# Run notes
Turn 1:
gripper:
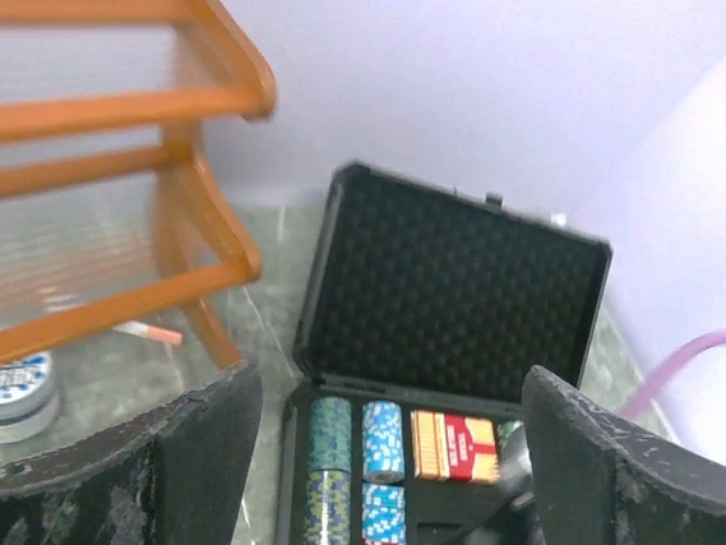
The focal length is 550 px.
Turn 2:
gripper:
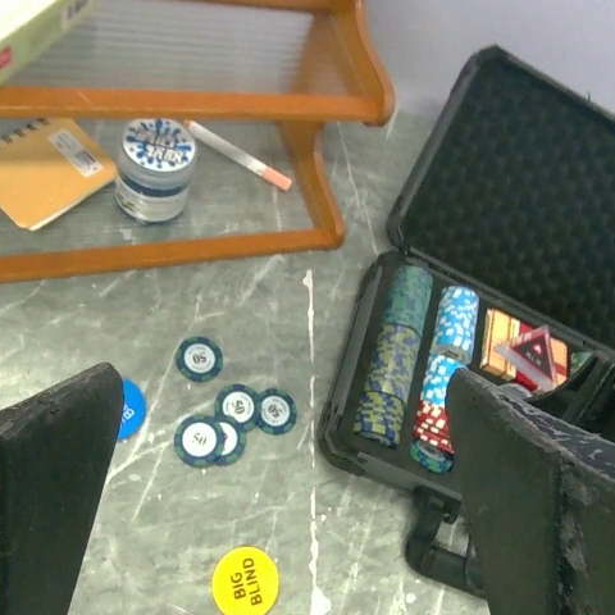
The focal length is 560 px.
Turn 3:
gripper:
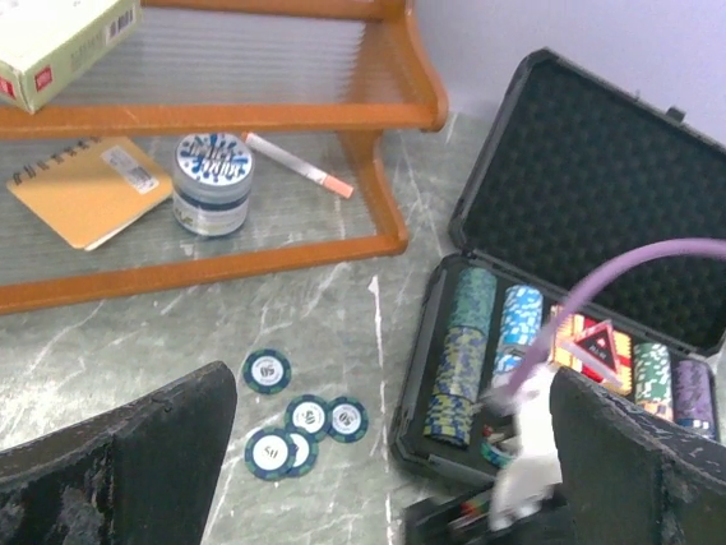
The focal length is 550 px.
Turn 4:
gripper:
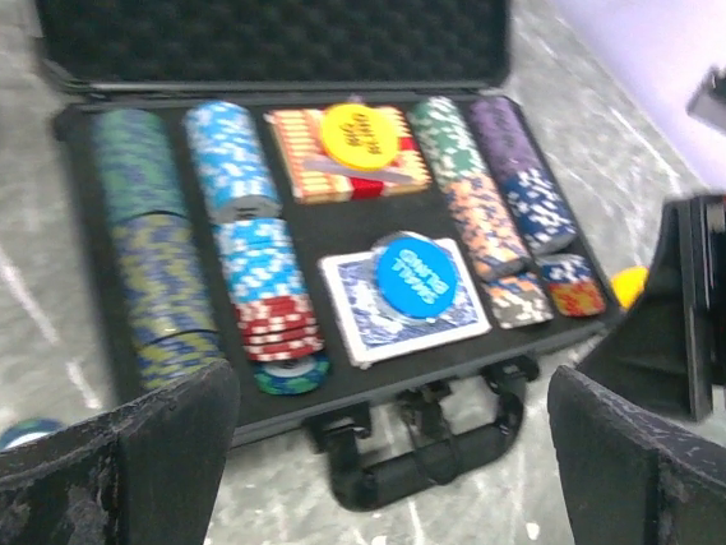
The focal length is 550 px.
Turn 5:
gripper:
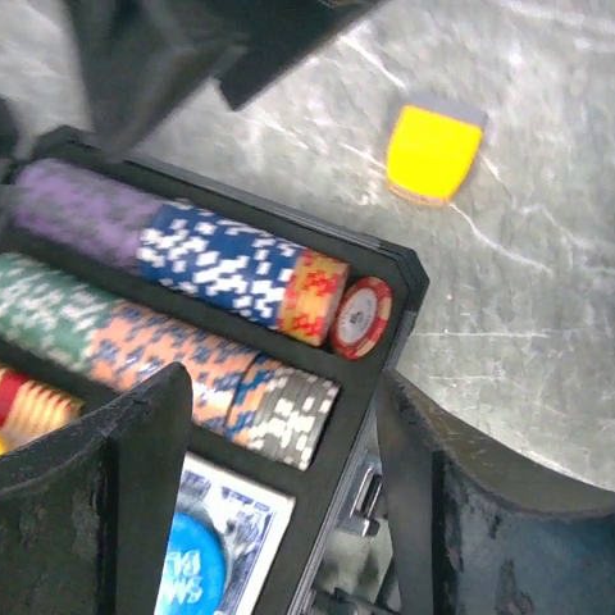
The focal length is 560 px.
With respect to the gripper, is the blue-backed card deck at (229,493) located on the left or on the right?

Left.

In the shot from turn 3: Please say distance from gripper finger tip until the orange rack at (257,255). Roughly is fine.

38cm.

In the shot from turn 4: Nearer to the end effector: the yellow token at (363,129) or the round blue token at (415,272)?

The round blue token.

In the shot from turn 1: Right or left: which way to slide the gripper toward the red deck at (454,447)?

Right.

